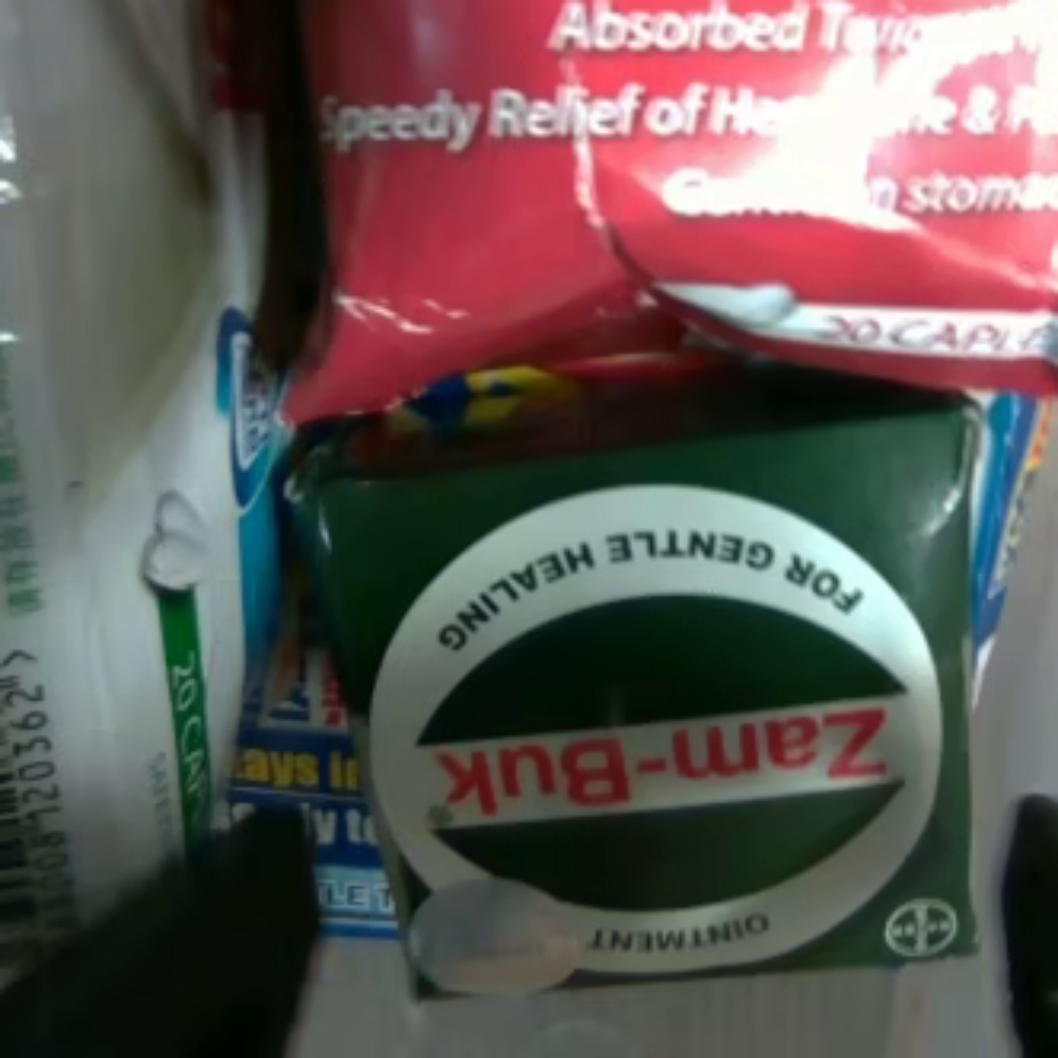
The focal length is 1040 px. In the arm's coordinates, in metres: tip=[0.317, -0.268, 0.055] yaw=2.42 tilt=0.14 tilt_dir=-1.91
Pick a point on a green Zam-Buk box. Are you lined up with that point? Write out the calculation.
Green Zam-Buk box: pixel (642, 578)
Where the gripper would land: (628, 815)
Error right in the picture: about 0.001 m
Error up in the picture: about 0.025 m
Picture right, in the arm's axes = (cos(yaw), sin(yaw)) = (cos(2.42), sin(2.42)) = (-0.751, 0.661)
Picture up, in the arm's axes = (-sin(yaw), cos(yaw)) = (-0.661, -0.751)
Move = error right * picture right + error up * picture up = 0.001 * (-0.751, 0.661) + 0.025 * (-0.661, -0.751) = (-0.017, -0.018) m
Goal = tip + move = (0.317, -0.268) + (-0.017, -0.018) = (0.300, -0.286) m
Distance to move = sqrt((-0.017)^2 + (-0.018)^2) = 0.025 m
Lined up (within 0.02 m)? 0.025 >= 0.02, so no
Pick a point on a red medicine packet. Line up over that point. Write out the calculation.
Red medicine packet: pixel (763, 122)
Where the gripper would land: (628, 815)
Error right in the picture: about 0.008 m
Error up in the picture: about 0.063 m
Picture right, in the arm's axes = (cos(yaw), sin(yaw)) = (cos(2.42), sin(2.42)) = (-0.751, 0.661)
Picture up, in the arm's axes = (-sin(yaw), cos(yaw)) = (-0.661, -0.751)
Move = error right * picture right + error up * picture up = 0.008 * (-0.751, 0.661) + 0.063 * (-0.661, -0.751) = (-0.048, -0.042) m
Goal = tip + move = (0.317, -0.268) + (-0.048, -0.042) = (0.269, -0.310) m
Distance to move = sqrt((-0.048)^2 + (-0.042)^2) = 0.064 m
Lined up to begin with (within 0.02 m)? 0.064 >= 0.02, so no
